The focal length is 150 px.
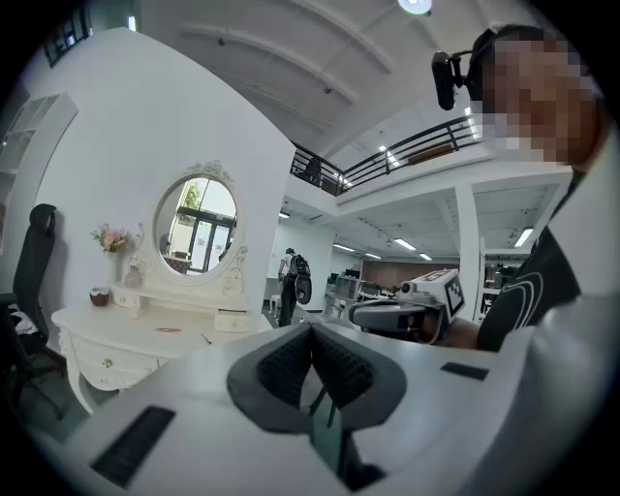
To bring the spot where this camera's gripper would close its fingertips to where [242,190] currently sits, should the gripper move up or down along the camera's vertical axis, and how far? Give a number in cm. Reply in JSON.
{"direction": "up", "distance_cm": 41.2}

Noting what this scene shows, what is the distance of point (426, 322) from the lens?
152 mm

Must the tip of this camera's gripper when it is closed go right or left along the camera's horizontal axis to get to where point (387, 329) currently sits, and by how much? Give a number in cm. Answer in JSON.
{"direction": "right", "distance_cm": 8.1}

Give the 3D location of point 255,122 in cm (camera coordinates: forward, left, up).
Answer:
(83.5, 39.6, 93.3)

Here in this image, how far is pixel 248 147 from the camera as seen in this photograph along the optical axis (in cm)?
81.2

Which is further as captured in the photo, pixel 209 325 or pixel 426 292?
pixel 209 325

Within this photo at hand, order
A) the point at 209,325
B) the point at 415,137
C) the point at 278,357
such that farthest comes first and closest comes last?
the point at 415,137 > the point at 209,325 > the point at 278,357

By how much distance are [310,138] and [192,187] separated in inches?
170.02

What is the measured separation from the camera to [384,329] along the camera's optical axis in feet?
0.473

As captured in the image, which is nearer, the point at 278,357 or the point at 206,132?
the point at 278,357

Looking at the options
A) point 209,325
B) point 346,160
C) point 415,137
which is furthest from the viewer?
point 346,160

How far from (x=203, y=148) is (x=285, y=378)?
3.545ft

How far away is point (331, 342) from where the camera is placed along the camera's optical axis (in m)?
0.080

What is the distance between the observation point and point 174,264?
2.093ft

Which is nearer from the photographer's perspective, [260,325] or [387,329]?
[387,329]

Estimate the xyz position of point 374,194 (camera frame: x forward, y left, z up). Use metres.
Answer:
(2.441, -1.184, 1.010)

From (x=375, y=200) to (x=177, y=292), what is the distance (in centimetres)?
282.3

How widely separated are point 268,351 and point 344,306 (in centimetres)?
412.1

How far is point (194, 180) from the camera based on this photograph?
0.688 m

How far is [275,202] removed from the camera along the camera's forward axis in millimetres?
957

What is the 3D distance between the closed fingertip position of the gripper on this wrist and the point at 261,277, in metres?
0.853

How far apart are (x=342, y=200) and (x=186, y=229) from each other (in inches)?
116.53

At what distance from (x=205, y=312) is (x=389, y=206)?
278.5 cm

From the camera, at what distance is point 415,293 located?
0.198m

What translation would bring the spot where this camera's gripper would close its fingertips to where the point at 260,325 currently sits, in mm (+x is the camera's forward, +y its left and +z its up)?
(612, 275, -357)

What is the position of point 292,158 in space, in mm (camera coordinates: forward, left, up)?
(1041, 136, 721)

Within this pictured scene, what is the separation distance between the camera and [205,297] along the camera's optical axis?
0.687 metres
